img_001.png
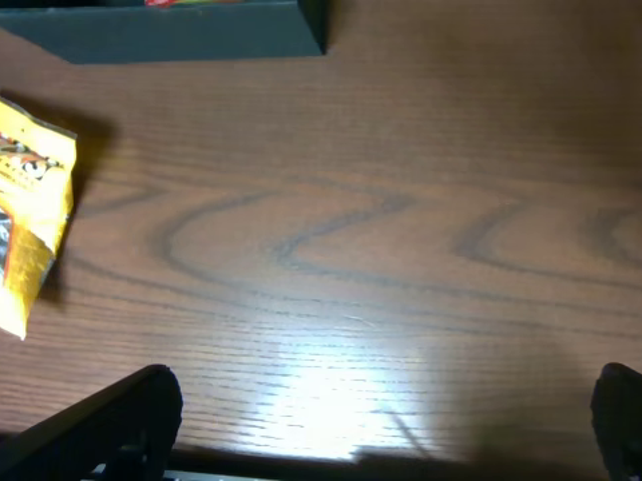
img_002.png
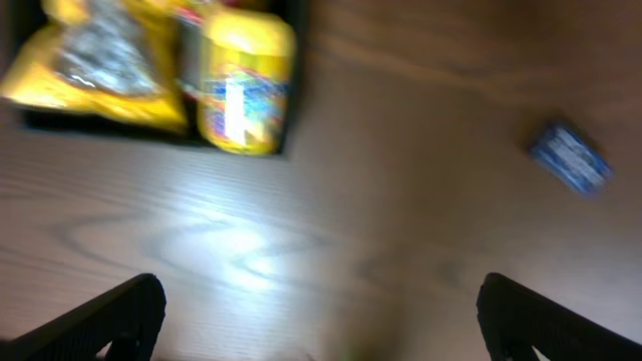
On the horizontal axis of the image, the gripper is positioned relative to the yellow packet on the right.
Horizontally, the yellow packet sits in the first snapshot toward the left.
